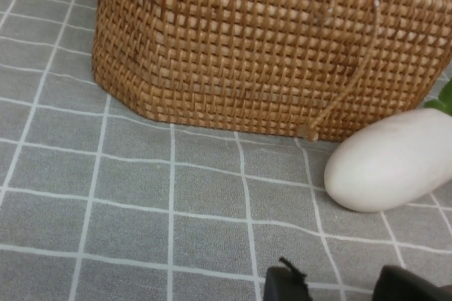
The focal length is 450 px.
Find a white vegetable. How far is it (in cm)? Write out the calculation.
Location: (406, 154)
Endpoints: (378, 121), (414, 199)
Apparent size = √((414 - 378)² + (199 - 121)²) = 86 px
Physical size ≈ 5.5 cm
Distance from the camera = focal length × physical size / apparent size = 450 × 5.5 / 86 = 28.8 cm
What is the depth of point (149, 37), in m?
0.285
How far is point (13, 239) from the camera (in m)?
0.235
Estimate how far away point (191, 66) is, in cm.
29.7
